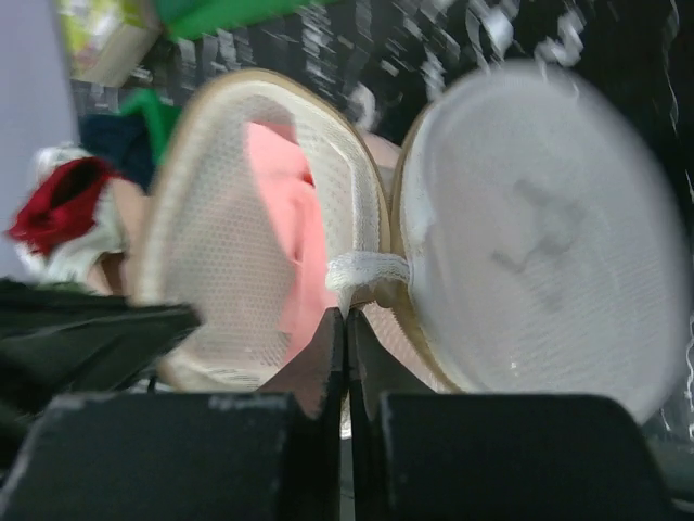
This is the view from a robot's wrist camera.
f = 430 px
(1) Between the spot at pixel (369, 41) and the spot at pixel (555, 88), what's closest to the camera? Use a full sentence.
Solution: Between the spot at pixel (369, 41) and the spot at pixel (555, 88), the one closer to the camera is the spot at pixel (555, 88).
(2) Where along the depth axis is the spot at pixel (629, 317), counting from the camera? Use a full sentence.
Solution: The spot at pixel (629, 317) has a depth from the camera of 23.5 centimetres.
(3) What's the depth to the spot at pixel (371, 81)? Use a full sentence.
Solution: In this image, the depth of the spot at pixel (371, 81) is roughly 32.1 centimetres.
